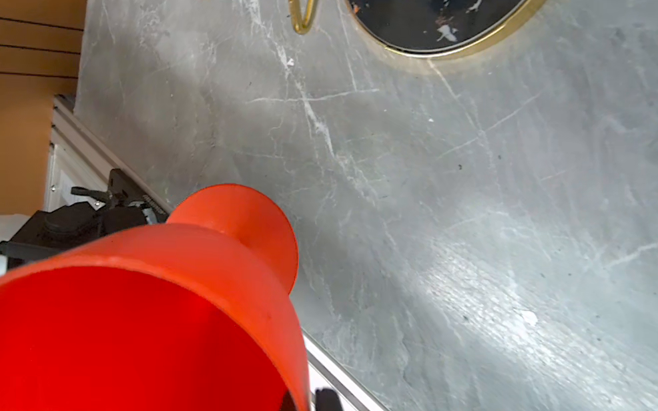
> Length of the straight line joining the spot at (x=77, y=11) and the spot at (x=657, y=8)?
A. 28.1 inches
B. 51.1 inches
A.
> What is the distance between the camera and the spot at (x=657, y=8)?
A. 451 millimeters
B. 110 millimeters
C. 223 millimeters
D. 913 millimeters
C.
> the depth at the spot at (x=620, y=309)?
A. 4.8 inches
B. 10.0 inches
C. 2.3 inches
B.
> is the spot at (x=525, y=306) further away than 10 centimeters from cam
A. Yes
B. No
A.
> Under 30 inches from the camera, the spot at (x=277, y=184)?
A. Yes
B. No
A.
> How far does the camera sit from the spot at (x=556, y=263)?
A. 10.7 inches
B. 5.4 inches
A.
